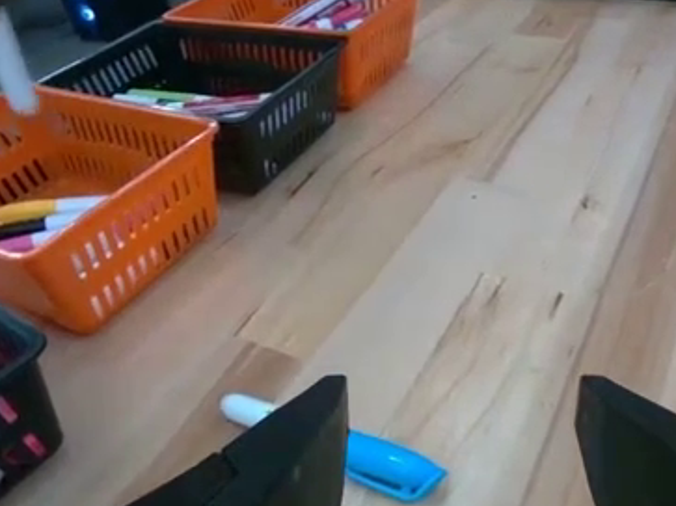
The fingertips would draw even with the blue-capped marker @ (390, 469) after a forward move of 3 in.
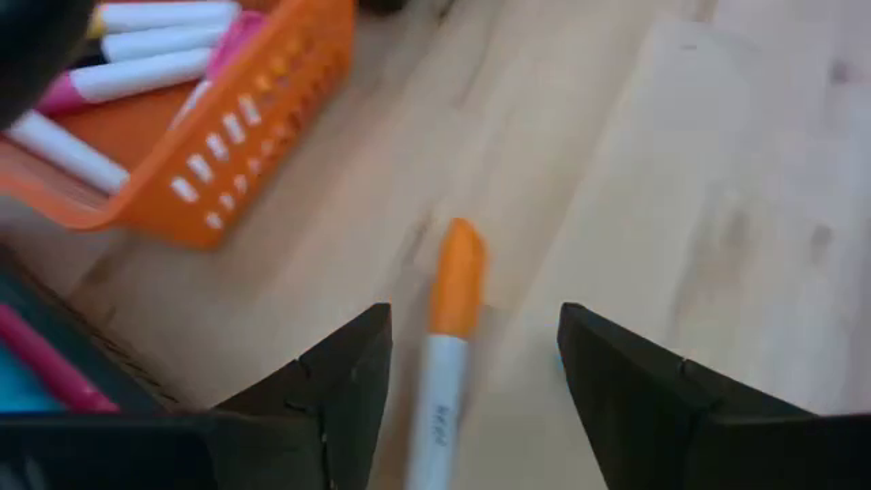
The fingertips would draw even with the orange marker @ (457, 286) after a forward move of 1 in.
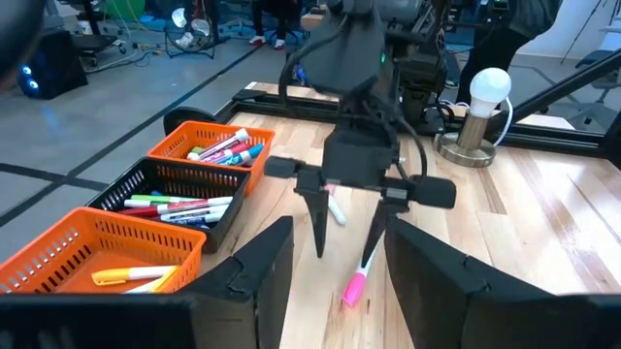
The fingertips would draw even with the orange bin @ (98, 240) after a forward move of 8 in.
